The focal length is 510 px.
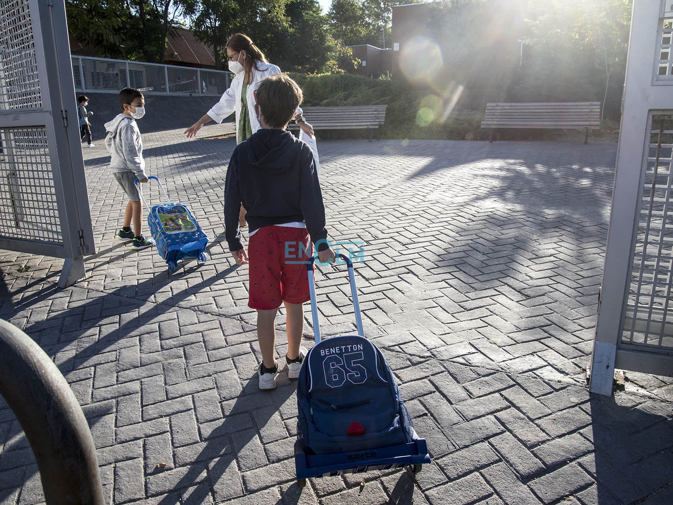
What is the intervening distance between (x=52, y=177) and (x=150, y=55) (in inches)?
1125

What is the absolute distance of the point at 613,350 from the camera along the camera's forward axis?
3.08m

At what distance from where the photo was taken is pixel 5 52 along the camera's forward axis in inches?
188

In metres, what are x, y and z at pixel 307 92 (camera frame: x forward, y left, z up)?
(20.38, 1.17, 6.40)

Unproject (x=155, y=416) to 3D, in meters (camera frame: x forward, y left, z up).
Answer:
(2.89, 1.04, -0.94)

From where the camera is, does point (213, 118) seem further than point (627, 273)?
Yes

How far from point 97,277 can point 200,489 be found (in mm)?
3282

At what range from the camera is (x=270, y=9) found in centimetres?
3412

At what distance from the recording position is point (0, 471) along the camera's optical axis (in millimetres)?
2476

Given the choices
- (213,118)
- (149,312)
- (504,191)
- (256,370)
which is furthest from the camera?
(504,191)

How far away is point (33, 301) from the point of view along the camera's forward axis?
4.46m

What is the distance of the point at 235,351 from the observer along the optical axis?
3.57 meters

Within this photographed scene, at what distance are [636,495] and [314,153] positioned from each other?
3326mm

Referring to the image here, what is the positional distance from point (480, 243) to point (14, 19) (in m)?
5.09

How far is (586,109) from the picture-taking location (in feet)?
45.3

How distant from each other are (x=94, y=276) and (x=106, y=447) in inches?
110

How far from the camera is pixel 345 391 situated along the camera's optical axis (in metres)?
2.29

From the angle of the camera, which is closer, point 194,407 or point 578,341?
point 194,407

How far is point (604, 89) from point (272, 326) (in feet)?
60.0

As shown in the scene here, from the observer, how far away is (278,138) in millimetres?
2714

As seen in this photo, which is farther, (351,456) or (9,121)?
(9,121)

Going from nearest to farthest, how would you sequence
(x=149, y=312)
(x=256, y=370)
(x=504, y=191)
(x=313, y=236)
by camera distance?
1. (x=313, y=236)
2. (x=256, y=370)
3. (x=149, y=312)
4. (x=504, y=191)

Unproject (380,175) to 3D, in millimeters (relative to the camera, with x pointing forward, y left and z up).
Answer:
(10024, -868, 1518)
